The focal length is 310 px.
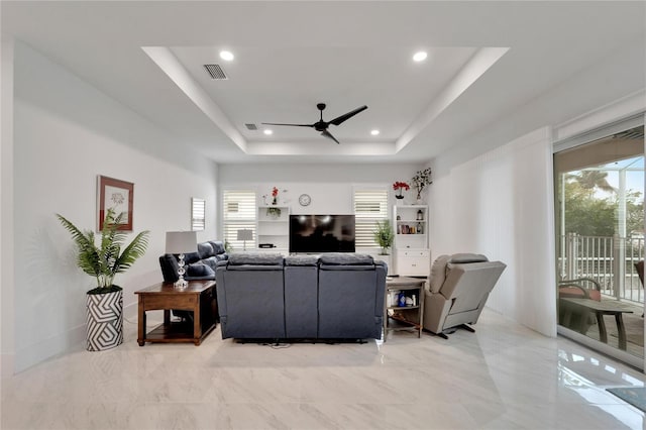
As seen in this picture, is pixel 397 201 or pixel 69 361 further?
pixel 397 201

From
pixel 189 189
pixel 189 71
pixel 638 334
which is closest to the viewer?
pixel 638 334

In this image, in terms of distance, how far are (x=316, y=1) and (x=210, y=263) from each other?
4316 mm

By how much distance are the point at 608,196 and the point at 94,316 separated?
5241mm

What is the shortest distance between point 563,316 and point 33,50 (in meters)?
6.03

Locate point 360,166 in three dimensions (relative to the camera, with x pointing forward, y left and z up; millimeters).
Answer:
(7688, -940, 1216)

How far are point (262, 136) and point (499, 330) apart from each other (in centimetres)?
518

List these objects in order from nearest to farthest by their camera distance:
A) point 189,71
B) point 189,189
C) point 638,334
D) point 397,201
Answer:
point 638,334
point 189,71
point 189,189
point 397,201

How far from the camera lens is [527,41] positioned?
8.47ft

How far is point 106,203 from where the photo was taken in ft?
12.0

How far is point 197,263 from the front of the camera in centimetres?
449

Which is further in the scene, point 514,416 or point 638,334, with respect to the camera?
point 638,334

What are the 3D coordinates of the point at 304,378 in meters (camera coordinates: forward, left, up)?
(2.60, 0.16, -1.37)

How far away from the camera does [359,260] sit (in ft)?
10.5

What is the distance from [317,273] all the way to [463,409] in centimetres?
165

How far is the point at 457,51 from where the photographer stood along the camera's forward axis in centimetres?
319

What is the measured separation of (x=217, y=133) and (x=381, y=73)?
2863 mm

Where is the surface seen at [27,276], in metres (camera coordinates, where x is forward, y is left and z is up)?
(2.72, 2.60, -0.54)

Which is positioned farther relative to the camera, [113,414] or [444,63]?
[444,63]

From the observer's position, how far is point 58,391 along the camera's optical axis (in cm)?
236

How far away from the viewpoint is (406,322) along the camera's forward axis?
3.74 m

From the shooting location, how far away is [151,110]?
4160 mm

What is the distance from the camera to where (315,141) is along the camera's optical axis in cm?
660
